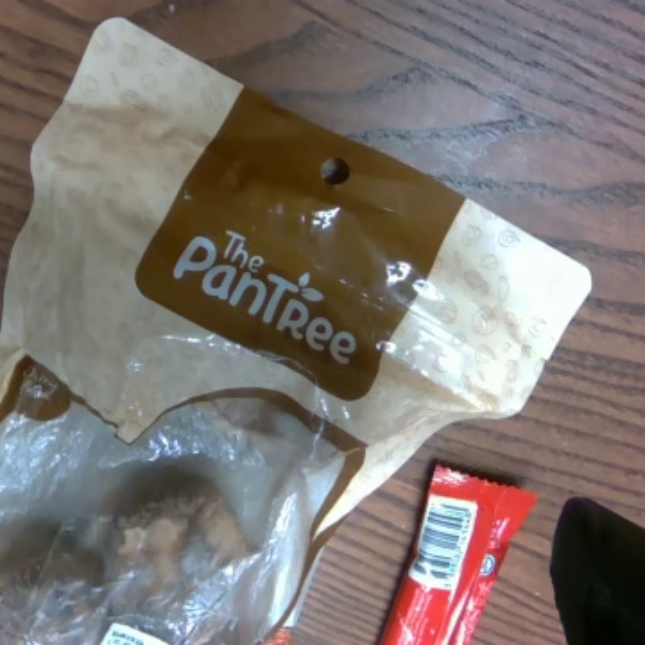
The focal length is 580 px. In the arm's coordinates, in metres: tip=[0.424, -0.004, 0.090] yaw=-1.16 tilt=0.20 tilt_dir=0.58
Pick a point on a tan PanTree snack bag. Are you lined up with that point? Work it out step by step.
Tan PanTree snack bag: at (278, 307)
Where the gripper would land: (247, 384)
Offset right in the image ≈ 0.009 m
Offset up in the image ≈ 0.022 m
Image right, in the arm's axes = (cos(yaw), sin(yaw)) = (cos(-1.16), sin(-1.16)) = (0.399, -0.917)
Image up, in the arm's axes = (-sin(yaw), cos(yaw)) = (0.917, 0.399)
Move = offset right × image right + offset up × image up = 0.009 × (0.399, -0.917) + 0.022 × (0.917, 0.399) = (0.024, 0.001) m
New position = tip + move = (0.424, -0.004) + (0.024, 0.001) = (0.448, -0.003) m
Length of the move = √(0.024² + 0.001²) = 0.024 m
Lined up (within 0.02 m)? 0.024 ≥ 0.02, so no
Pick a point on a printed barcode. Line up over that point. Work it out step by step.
Printed barcode: at (448, 518)
Where the gripper would land: (247, 384)
Offset right in the image ≈ 0.065 m
Offset up in the image ≈ -0.053 m
Image right, in the arm's axes = (cos(yaw), sin(yaw)) = (cos(-1.16), sin(-1.16)) = (0.399, -0.917)
Image up, in the arm's axes = (-sin(yaw), cos(yaw)) = (0.917, 0.399)
Move = offset right × image right + offset up × image up = 0.065 × (0.399, -0.917) + (-0.053) × (0.917, 0.399) = (-0.023, -0.081) m
New position = tip + move = (0.424, -0.004) + (-0.023, -0.081) = (0.401, -0.085) m
Length of the move = √((-0.023)² + (-0.081)²) = 0.084 m
Lined up already (within 0.02 m)? 0.084 ≥ 0.02, so no
